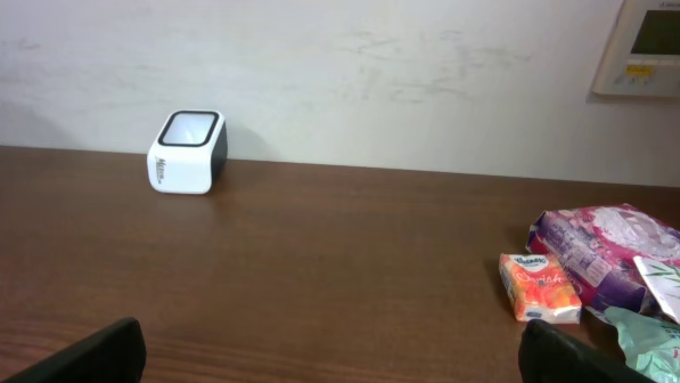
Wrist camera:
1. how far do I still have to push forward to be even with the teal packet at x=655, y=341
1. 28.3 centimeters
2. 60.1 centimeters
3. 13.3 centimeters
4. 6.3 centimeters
3.
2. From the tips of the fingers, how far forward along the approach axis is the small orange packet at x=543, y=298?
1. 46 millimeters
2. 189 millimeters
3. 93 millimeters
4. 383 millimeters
2.
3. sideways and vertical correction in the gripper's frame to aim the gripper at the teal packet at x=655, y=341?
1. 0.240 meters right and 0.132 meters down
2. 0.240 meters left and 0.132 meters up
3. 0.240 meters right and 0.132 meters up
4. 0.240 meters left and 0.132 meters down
1.
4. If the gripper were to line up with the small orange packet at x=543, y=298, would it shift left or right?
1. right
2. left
1.
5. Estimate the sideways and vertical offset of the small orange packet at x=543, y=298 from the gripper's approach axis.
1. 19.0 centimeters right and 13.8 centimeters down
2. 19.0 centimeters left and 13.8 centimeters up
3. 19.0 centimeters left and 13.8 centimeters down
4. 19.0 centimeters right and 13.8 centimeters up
1.
